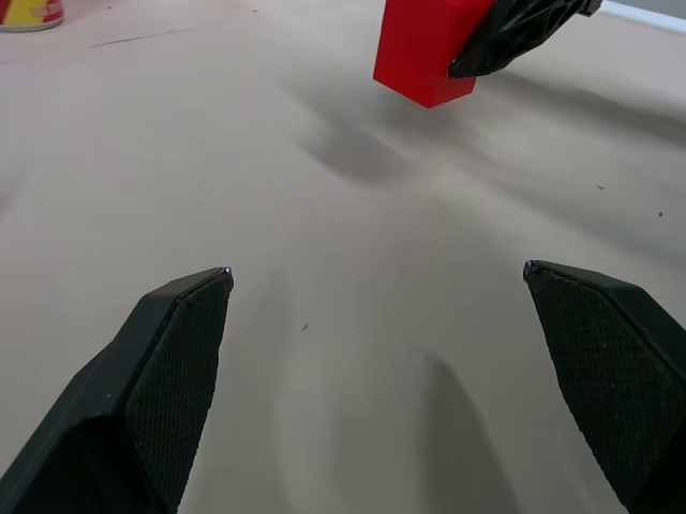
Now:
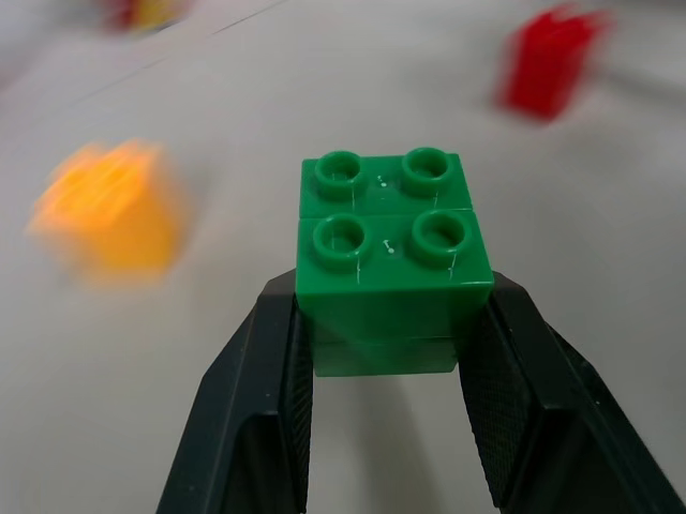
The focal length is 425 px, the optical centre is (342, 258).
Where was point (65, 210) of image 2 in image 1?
out of view
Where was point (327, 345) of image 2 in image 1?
on the gripper
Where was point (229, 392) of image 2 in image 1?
on the gripper
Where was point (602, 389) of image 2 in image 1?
on the gripper
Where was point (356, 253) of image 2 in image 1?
out of view
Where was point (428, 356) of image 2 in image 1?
on the gripper
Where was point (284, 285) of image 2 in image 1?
on the gripper
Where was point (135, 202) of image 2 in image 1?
out of view
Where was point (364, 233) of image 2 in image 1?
out of view
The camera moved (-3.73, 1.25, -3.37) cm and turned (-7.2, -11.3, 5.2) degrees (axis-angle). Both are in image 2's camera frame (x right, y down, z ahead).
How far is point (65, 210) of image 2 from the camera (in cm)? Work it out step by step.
Same point in image 1: out of view, so can't triangulate
Depth ≈ 15.2 cm
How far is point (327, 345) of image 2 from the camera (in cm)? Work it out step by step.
Same point in image 1: it moves with the camera, so can't triangulate
Depth ≈ 8.3 cm
